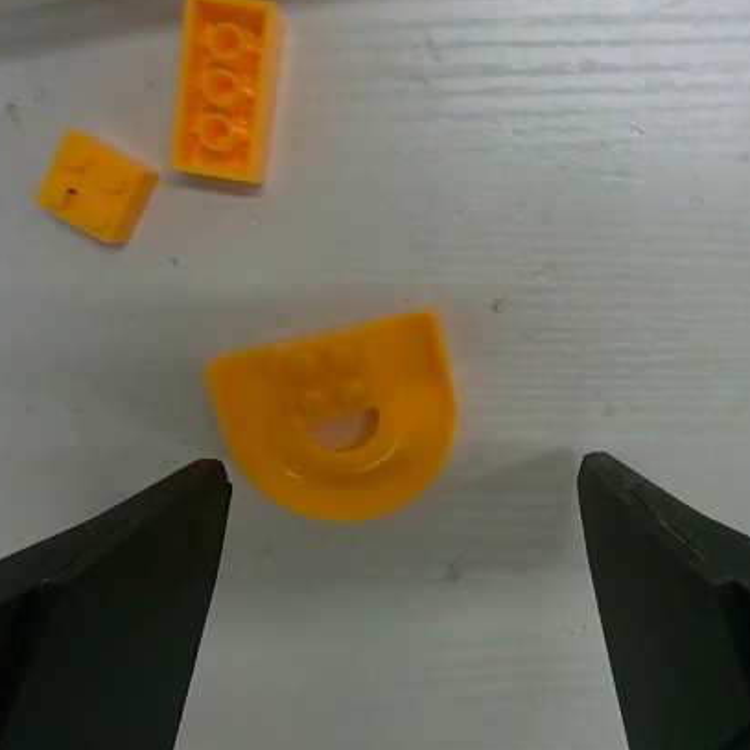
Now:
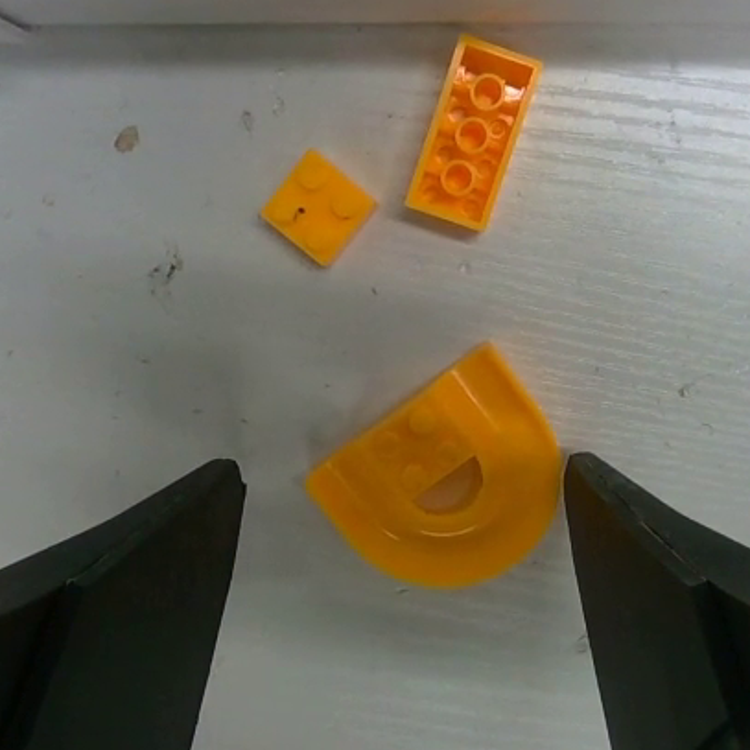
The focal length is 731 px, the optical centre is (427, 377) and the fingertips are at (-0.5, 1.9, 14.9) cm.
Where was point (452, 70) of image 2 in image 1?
[187, 26]
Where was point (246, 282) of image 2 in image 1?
[47, 274]
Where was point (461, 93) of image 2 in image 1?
[201, 47]
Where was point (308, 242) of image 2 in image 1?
[87, 222]
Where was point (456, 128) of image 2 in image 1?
[202, 82]
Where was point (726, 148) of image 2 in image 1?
[488, 58]
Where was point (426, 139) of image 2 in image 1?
[178, 99]
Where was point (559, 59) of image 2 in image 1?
out of view
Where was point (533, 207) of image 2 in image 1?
[310, 150]
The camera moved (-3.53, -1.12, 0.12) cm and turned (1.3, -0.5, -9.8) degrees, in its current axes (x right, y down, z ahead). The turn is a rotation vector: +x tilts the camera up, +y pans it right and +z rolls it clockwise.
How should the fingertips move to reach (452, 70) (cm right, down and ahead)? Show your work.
In image 1: (187, 26)
Lens distortion: small
Without the rotation = (187, 26) rotated by (-1.3, 0.5, 9.8) degrees = (258, 12)
Parallax in x = 258 − 452 = -194 px
Pixels from centre = 258 − 427 = -169 px
Depth = (focal length × move right − pixels from centre × move ahead) ÷ parallax = (731 × (-3.53) − (-169) × 0.12) ÷ (-194) = (-2580.43 − (-20.28)) ÷ (-194) = -2560.15 ÷ (-194) = 13.2 cm
Right of the camera = (x − centre x) × depth ÷ focal length = (452 − 427) × 13.2 ÷ 731 = 0.5 cm
Down from the camera = (y − centre y) × depth ÷ focal length = (70 − 377) × 13.2 ÷ 731 = -5.5 cm
Offset = (right, down, depth) − fingertips = (0.5, -5.5, 13.2) − (-0.5, 1.9, 14.9) = (1.0, -7.4, -1.7) cm
Is that point where the fingertips would close? no
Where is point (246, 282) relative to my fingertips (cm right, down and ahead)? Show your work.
In image 1: (47, 274)
Lens distortion: small
Without the rotation = (47, 274) rotated by (-1.3, 0.5, 9.8) degrees = (78, 229)
Parallax in x = 78 − 246 = -168 px
Pixels from centre = 78 − 427 = -349 px
Depth = (focal length × move right − pixels from centre × move ahead) ÷ parallax = (731 × (-3.53) − (-349) × 0.12) ÷ (-168) = (-2580.43 − (-41.88)) ÷ (-168) = -2538.55 ÷ (-168) = 15.1 cm
Right of the camera = (x − centre x) × depth ÷ focal length = (246 − 427) × 15.1 ÷ 731 = -3.7 cm
Down from the camera = (y − centre y) × depth ÷ focal length = (282 − 377) × 15.1 ÷ 731 = -2.0 cm
Offset = (right, down, depth) − fingertips = (-3.7, -2.0, 15.1) − (-0.5, 1.9, 14.9) = (-3.2, -3.9, 0.2) cm
Is that point where the fingertips would close? no
